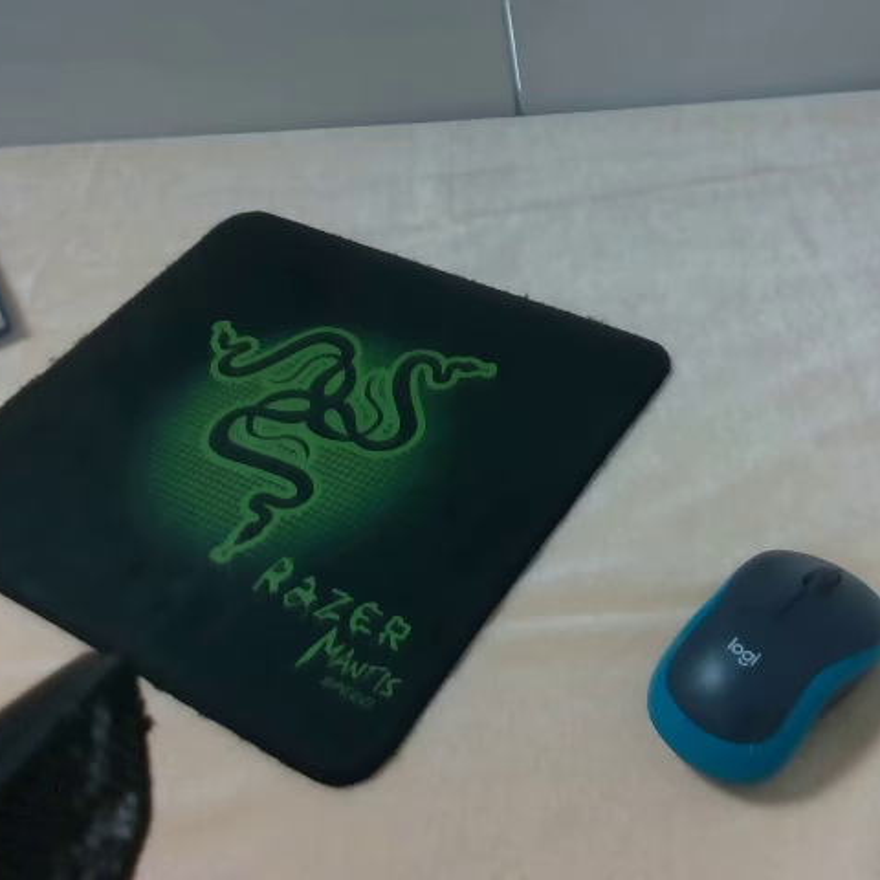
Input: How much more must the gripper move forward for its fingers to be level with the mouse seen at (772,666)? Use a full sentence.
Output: Projected onto the approach axis, the distance from the fingertips to the mouse seen at (772,666) comes to 21.1 centimetres.
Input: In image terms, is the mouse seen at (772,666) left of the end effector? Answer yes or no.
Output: No.
